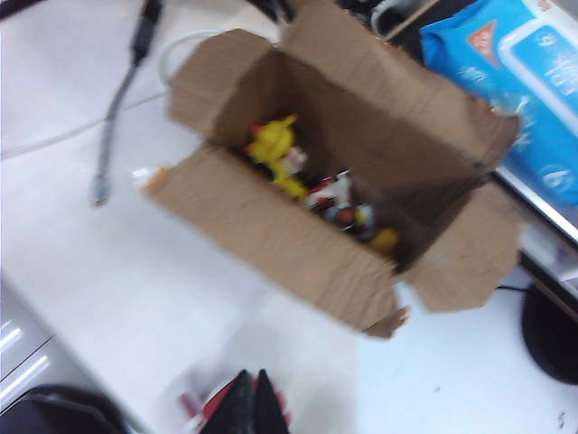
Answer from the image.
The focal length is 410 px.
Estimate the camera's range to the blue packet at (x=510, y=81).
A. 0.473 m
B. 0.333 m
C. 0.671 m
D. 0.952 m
B

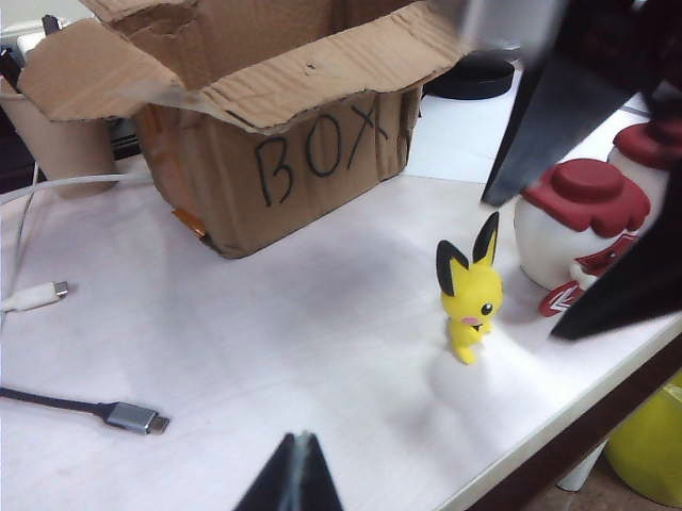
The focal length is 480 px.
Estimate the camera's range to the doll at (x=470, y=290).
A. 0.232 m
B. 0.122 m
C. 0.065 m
A

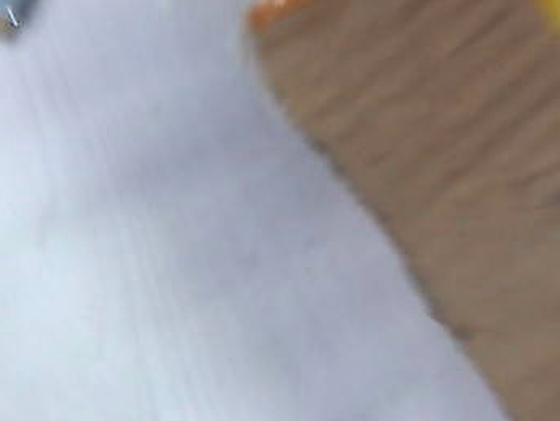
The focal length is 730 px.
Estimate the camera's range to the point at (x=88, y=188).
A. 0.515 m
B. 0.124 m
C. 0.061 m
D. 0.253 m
D

